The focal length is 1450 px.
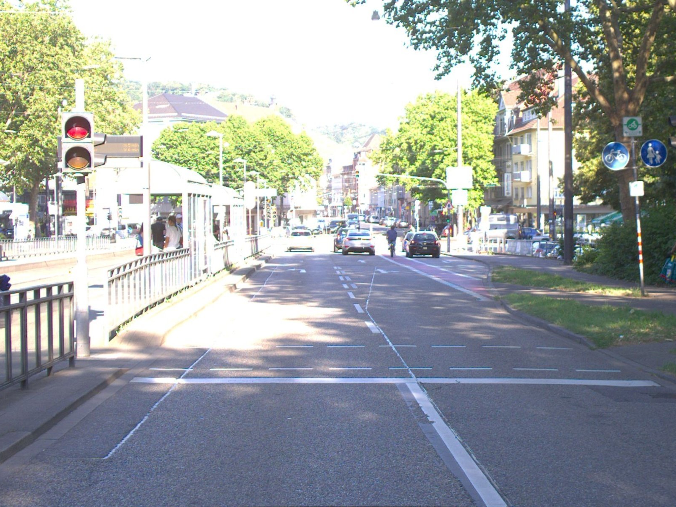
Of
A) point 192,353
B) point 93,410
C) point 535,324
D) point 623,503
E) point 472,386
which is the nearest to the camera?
point 623,503

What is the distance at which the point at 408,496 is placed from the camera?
29.0 feet

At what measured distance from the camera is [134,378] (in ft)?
52.0

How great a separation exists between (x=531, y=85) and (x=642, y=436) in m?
42.2

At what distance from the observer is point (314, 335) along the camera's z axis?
22.2m

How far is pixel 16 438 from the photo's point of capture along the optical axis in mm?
10776

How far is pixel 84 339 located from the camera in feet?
54.7

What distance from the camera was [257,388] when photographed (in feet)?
49.3

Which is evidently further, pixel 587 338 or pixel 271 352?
pixel 587 338

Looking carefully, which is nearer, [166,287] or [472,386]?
[472,386]

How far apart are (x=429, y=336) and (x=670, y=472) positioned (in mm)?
12202

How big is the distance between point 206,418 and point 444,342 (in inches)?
339

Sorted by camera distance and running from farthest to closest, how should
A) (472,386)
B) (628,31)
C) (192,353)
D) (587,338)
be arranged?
(628,31) > (587,338) > (192,353) > (472,386)

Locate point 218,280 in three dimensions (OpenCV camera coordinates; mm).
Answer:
(-3182, 718, 38576)

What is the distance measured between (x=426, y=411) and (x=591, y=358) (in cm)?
629

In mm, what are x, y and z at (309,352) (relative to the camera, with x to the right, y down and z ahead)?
(-373, 1304, 19243)

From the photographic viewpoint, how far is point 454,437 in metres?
11.4

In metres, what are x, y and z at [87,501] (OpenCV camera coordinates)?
(-1.49, 1.46, 8.61)

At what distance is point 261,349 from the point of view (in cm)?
1977

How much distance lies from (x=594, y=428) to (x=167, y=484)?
4.26 m

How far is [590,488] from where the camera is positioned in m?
9.12

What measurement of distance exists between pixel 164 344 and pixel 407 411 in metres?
7.74

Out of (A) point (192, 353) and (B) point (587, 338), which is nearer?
(A) point (192, 353)
